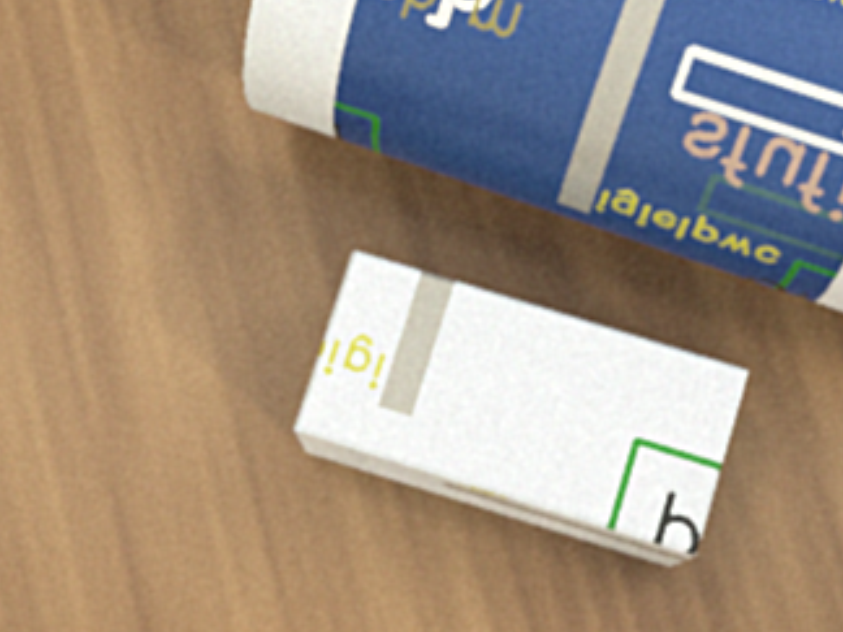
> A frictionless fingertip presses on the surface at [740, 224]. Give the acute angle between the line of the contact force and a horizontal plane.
about 26°
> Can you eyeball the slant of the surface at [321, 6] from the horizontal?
about 38°
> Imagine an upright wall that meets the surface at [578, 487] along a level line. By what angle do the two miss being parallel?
about 90°
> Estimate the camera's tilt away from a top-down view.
about 12°
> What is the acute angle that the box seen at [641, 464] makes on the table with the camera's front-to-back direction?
about 72°
